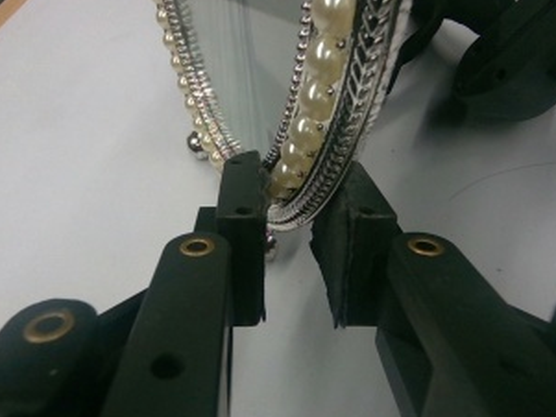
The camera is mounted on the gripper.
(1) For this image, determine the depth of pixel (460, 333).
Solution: roughly 6 centimeters
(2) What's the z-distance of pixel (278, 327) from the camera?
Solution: roughly 12 centimeters
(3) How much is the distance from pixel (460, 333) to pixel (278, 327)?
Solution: roughly 7 centimeters
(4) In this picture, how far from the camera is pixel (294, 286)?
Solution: roughly 13 centimeters
